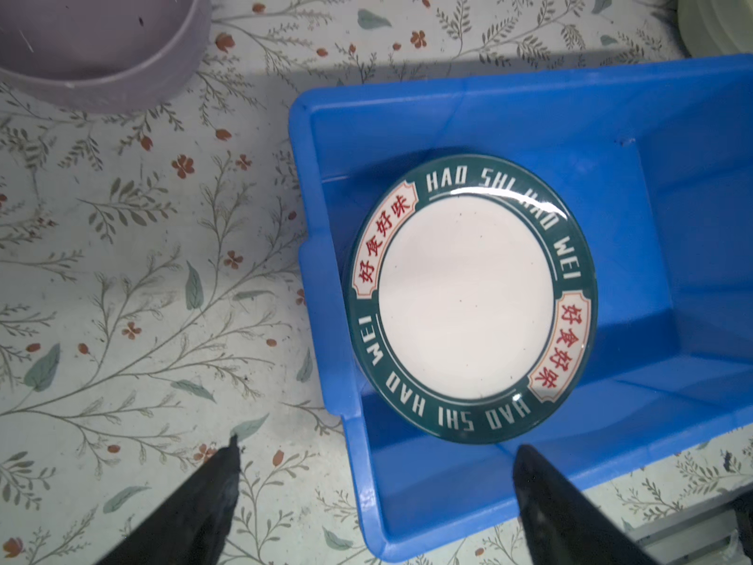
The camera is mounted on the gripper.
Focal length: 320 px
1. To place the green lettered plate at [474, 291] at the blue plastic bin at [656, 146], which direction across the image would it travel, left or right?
right
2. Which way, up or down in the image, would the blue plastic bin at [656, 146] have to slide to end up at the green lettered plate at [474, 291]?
down
